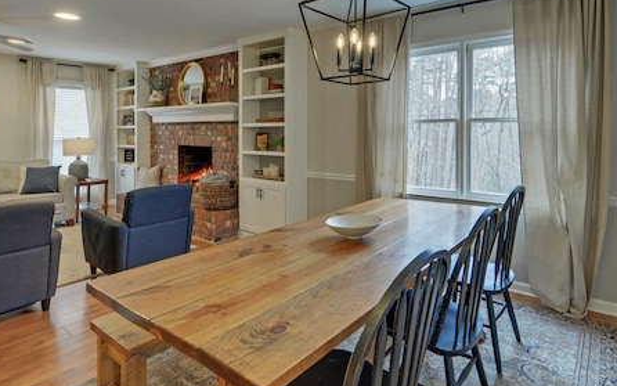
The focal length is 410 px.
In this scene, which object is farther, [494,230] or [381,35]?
[381,35]

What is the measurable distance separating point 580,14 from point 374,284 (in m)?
2.59

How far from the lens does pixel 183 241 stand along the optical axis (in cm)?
378

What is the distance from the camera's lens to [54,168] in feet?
19.6

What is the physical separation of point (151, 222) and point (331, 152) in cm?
194

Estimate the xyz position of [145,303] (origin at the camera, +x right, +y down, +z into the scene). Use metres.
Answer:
(-0.49, 0.34, 1.31)

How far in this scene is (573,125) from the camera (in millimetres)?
2762

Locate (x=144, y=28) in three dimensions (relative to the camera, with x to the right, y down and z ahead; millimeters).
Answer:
(-1762, -1792, 4633)

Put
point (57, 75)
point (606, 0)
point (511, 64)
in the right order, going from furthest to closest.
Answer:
point (57, 75) → point (511, 64) → point (606, 0)

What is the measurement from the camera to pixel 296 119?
15.1 feet

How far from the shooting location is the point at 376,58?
381cm

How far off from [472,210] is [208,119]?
13.5 feet

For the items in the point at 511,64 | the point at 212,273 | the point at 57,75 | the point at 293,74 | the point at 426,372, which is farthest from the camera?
the point at 57,75

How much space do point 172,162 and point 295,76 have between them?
2.91 metres

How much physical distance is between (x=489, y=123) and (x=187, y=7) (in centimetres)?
289

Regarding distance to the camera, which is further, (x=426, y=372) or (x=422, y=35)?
(x=422, y=35)

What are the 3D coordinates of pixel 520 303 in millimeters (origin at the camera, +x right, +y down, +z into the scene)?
(1649, 856, 3083)

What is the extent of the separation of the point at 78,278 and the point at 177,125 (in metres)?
3.11

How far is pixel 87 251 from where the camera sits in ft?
12.5

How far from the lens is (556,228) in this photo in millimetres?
2902

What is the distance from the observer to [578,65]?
2.71m

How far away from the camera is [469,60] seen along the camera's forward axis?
3.44 m

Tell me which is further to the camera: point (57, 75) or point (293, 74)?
point (57, 75)
